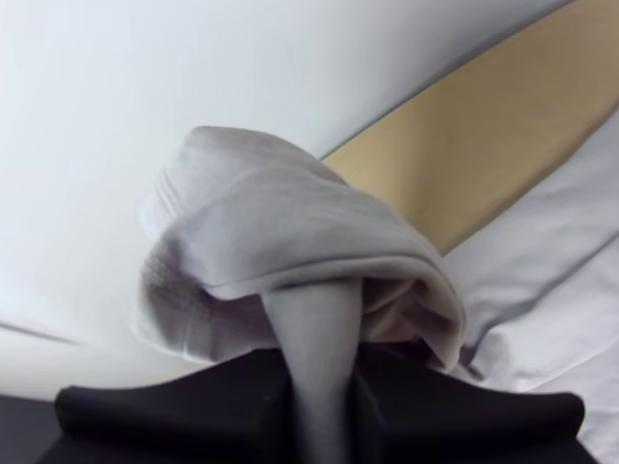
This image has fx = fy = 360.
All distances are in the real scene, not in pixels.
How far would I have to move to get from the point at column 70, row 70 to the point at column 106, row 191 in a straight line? 13.8 cm.
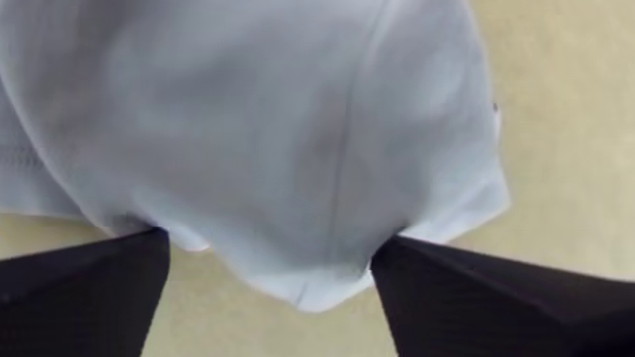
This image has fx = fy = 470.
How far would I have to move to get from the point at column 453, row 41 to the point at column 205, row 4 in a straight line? 7.3 cm.
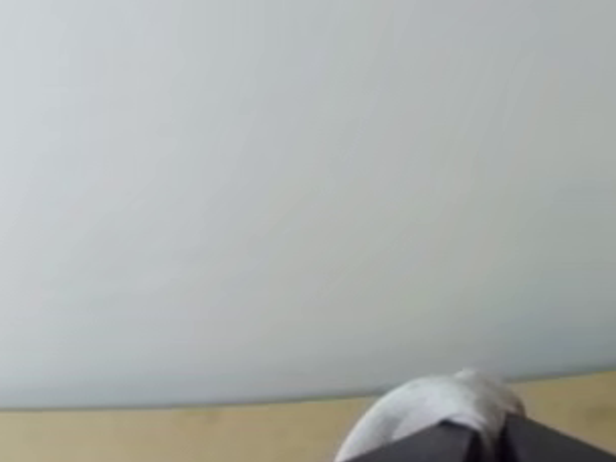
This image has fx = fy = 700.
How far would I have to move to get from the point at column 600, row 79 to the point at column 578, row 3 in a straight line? 5.0 cm.
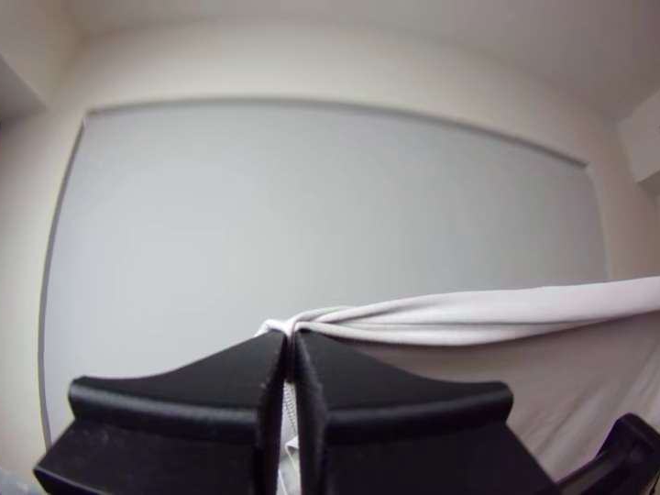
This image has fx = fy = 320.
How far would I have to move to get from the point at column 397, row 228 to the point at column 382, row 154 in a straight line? 19.0 cm.
